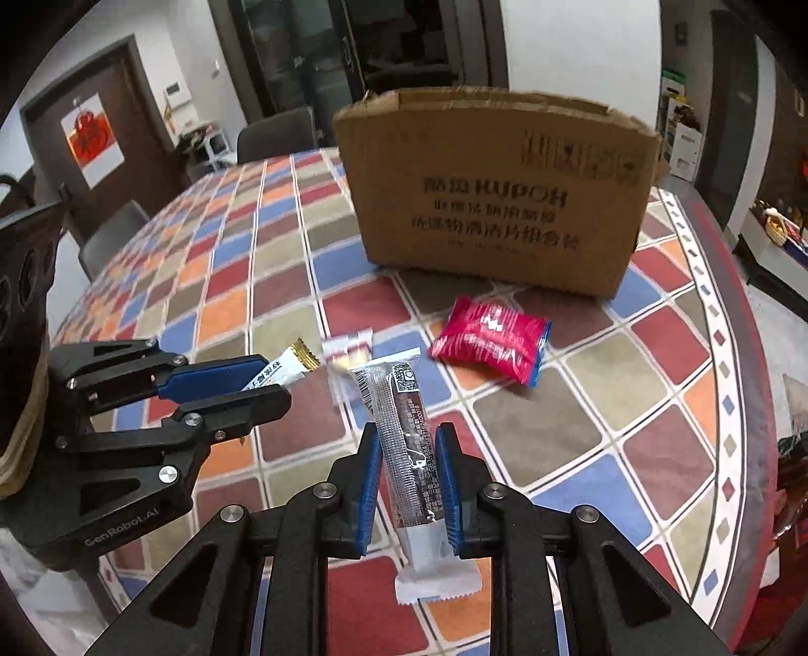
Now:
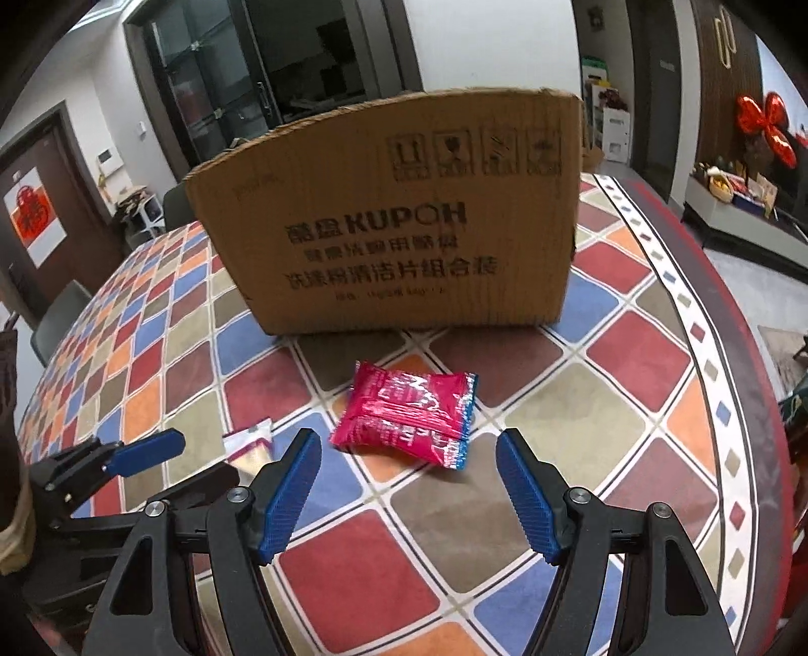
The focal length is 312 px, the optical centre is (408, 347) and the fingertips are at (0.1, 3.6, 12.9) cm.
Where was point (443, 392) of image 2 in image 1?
[526, 329]
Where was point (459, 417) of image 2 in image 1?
[536, 350]
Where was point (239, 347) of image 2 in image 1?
[336, 271]
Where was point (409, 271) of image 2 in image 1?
[513, 234]
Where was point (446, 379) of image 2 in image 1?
[529, 320]
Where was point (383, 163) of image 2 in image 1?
[515, 148]
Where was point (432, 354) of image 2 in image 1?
[515, 302]
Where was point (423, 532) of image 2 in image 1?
[496, 433]
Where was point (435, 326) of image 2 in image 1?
[518, 282]
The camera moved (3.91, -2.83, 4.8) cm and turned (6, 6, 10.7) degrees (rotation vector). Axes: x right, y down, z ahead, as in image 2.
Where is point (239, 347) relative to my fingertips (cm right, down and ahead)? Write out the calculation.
Same point in image 1: (336, 271)
Lens distortion: too large to triangulate
Depth by eye ≈ 25.1 cm
Right of the camera ≈ -15.3 cm
Down from the camera ≈ 0.0 cm
Offset = (right, down, depth) - fingertips = (-15.3, 0.0, 25.1) - (0.1, 3.6, 12.9) = (-15.4, -3.6, 12.2) cm
Between the fingers? no
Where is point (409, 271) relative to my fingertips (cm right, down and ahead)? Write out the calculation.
Same point in image 1: (513, 234)
Lens distortion: too large to triangulate
Depth by eye ≈ 17.6 cm
Right of the camera = (x - centre x) × depth / focal length = (409 - 408) × 17.6 / 312 = 0.1 cm
Down from the camera = (y - centre y) × depth / focal length = (271 - 347) × 17.6 / 312 = -4.3 cm
Offset = (right, down, depth) - fingertips = (0.1, -4.3, 17.6) - (0.1, 3.6, 12.9) = (0.0, -7.9, 4.7) cm
Between the fingers? no
